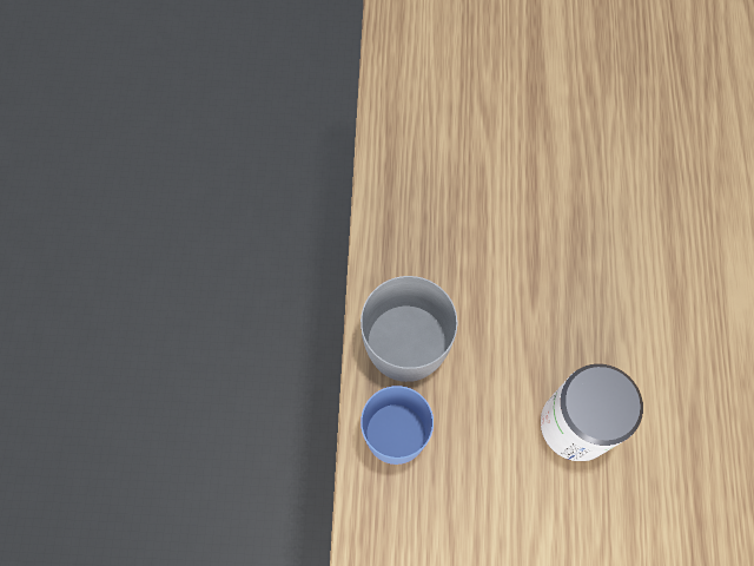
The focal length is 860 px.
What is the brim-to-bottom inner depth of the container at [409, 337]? approximately 0.08 meters
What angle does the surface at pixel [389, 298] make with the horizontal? approximately 85°
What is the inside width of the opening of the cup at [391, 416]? approximately 0.07 meters
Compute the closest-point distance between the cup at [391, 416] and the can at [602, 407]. approximately 0.11 meters
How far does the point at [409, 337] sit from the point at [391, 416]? approximately 0.08 meters
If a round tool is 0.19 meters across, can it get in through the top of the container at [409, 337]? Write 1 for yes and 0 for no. 0
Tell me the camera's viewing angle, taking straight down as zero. approximately 19°
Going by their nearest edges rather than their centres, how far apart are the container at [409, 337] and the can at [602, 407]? approximately 0.11 meters
